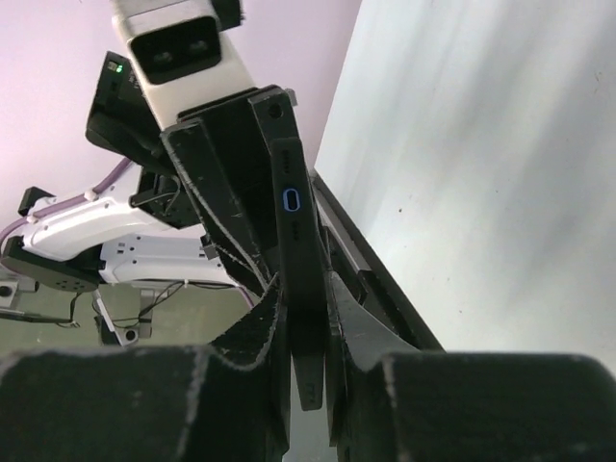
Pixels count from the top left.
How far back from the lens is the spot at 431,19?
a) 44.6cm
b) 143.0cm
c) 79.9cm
a
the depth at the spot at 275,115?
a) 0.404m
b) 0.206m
b
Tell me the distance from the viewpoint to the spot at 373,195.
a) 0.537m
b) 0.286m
a
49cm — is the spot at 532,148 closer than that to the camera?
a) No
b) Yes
b
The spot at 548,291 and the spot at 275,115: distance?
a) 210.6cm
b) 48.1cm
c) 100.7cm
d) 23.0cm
d
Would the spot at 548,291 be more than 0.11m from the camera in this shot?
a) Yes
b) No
a
